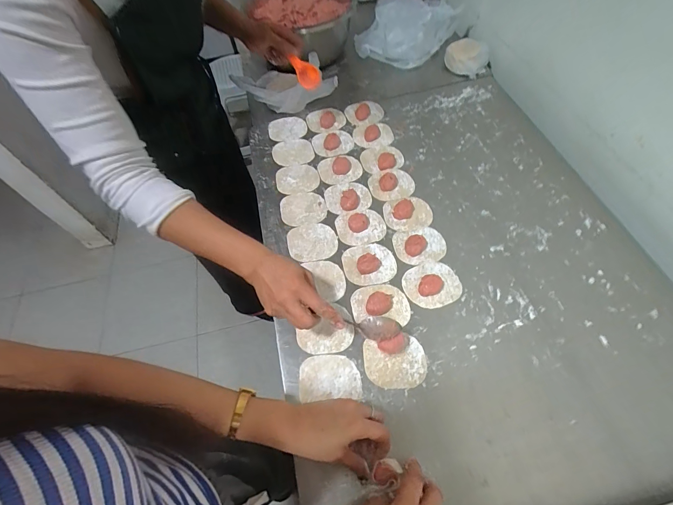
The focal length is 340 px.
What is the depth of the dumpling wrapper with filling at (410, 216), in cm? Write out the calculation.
Edge pixels: (383, 213), (432, 213)
Actual size ~ 9.1 cm
Size in pixels = 432 - 383 = 49 px
Distance from the camera = focal length * actual size / size in pixels = 340 * 9.1 / 49 = 63.1 cm
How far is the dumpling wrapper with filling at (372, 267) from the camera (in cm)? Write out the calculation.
Edge pixels: (342, 264), (396, 264)
Actual size ~ 9.2 cm
Size in pixels = 396 - 342 = 54 px
Distance from the camera = focal length * actual size / size in pixels = 340 * 9.2 / 54 = 57.9 cm
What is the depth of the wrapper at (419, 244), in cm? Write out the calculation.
Edge pixels: (394, 250), (445, 242)
Actual size ~ 9.1 cm
Size in pixels = sqrt((445 - 394)**2 + (250 - 242)**2) = 52 px
Distance from the camera = focal length * actual size / size in pixels = 340 * 9.1 / 52 = 59.5 cm
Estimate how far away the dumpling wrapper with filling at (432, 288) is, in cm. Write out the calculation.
Edge pixels: (401, 284), (462, 284)
Actual size ~ 9.6 cm
Size in pixels = 462 - 401 = 61 px
Distance from the camera = focal length * actual size / size in pixels = 340 * 9.6 / 61 = 53.5 cm
